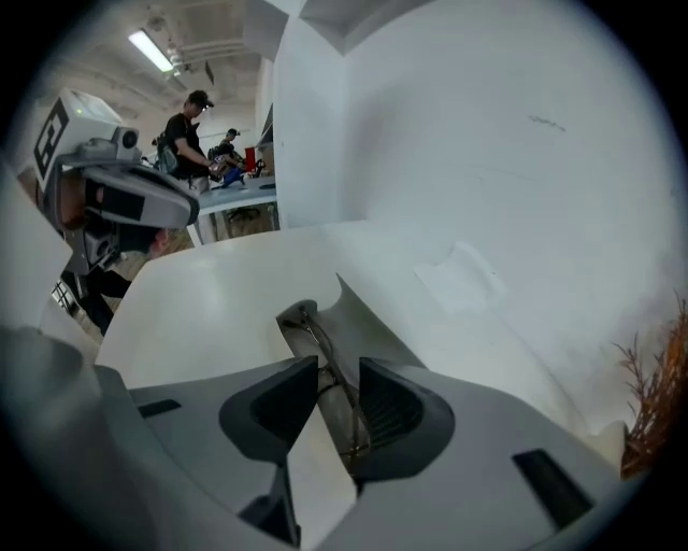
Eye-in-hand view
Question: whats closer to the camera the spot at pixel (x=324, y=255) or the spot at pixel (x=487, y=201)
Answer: spot at pixel (x=487, y=201)

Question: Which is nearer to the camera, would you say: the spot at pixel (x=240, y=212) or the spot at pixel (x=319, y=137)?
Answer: spot at pixel (x=319, y=137)

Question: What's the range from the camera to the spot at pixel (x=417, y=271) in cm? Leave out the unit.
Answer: 27.2

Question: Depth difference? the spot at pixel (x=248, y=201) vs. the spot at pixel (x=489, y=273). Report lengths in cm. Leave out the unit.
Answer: 64.0

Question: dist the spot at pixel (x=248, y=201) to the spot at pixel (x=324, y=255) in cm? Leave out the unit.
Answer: 85.8

